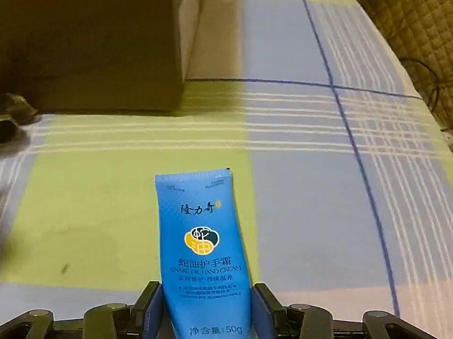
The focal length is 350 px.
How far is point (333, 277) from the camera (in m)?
0.178
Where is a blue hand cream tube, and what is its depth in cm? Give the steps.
Pixel: (203, 264)
Edges: (162, 285), (248, 276)
Span in pixels = √((248 − 162)² + (285 − 276)²) = 86 px
Actual span ≈ 3.5 cm
Depth = focal length × actual span ÷ span in pixels = 350 × 3.5 ÷ 86 = 14.2 cm
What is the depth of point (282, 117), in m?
0.246
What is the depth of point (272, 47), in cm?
29.9
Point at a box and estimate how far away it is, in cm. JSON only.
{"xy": [70, 12], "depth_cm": 17.7}
